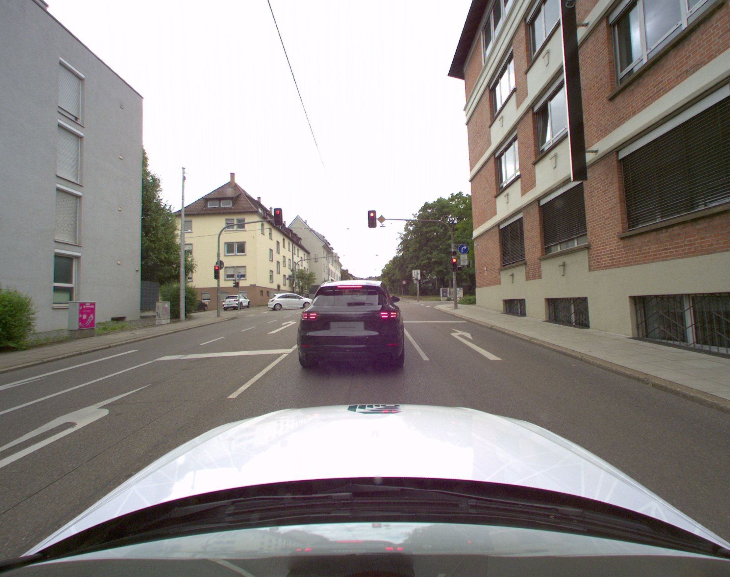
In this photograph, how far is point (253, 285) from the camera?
37610 mm

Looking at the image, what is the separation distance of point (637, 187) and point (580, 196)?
223 centimetres

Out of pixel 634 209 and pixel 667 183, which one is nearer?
pixel 667 183

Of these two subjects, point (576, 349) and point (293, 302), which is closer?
point (576, 349)

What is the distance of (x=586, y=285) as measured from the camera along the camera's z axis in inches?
373

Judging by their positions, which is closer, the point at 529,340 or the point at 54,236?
the point at 529,340

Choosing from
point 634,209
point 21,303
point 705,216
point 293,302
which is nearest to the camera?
point 705,216

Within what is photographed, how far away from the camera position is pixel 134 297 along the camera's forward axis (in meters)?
17.6

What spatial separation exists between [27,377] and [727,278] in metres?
13.7

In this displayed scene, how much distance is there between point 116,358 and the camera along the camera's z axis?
833 cm

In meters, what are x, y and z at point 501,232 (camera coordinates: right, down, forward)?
(6.86, -2.77, 15.92)

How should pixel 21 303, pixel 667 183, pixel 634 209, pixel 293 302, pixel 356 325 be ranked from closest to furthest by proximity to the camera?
1. pixel 356 325
2. pixel 667 183
3. pixel 634 209
4. pixel 21 303
5. pixel 293 302

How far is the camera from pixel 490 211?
55.5ft

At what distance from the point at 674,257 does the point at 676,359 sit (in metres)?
2.41

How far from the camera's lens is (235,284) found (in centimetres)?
3784

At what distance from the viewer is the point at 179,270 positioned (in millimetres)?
20891

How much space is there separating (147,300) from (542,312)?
20.7 meters

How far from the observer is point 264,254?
40.8 m

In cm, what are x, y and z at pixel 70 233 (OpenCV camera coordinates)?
(-1296, -238, 1419)

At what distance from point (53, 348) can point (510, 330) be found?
13800 mm

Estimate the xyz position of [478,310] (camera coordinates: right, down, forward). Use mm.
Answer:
(6150, 1157, 17310)

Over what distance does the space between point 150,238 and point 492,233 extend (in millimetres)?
19870

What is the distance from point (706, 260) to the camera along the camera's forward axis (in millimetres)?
6039
